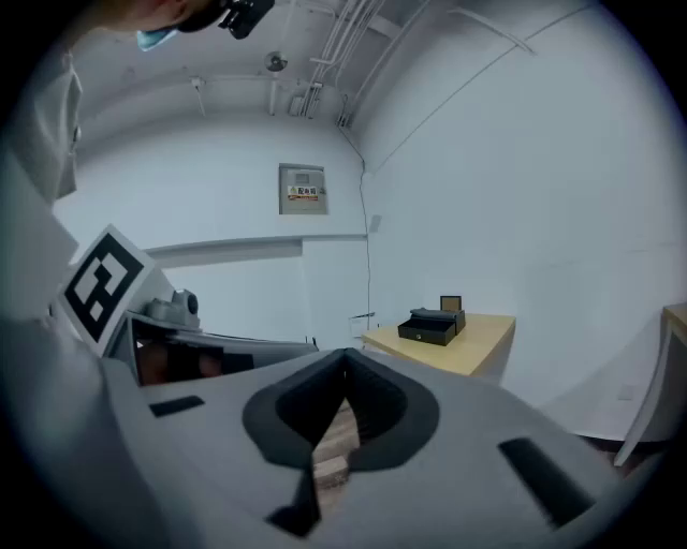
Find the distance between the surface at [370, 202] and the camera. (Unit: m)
1.53 m

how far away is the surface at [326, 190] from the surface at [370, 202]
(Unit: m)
0.45 m

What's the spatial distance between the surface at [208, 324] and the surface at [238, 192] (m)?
1.15 m

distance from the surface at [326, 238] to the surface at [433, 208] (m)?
0.92 m

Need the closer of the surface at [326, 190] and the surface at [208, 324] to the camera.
the surface at [208, 324]

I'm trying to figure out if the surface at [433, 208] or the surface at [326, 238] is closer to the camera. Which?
the surface at [433, 208]

